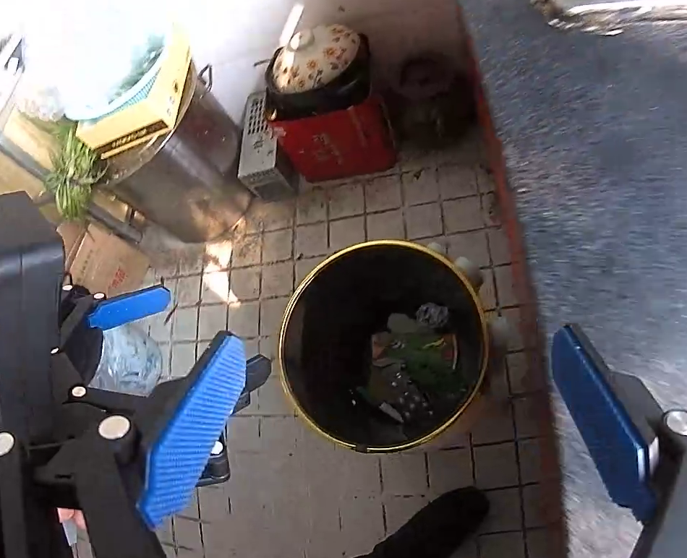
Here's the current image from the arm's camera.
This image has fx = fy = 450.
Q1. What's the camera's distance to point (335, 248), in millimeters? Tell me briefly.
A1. It's 1140 mm away.

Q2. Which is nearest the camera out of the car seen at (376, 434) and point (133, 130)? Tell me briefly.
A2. This photo doesn't show any car.

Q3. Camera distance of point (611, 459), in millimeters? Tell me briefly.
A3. About 75 mm from the camera.

